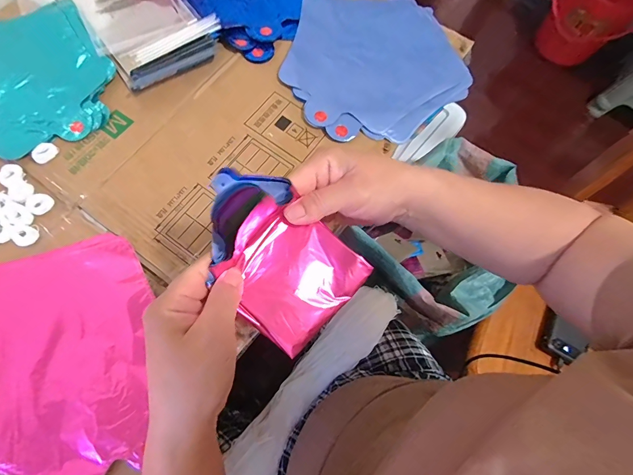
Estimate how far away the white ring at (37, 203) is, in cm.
38.1
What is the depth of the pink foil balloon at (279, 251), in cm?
25.6
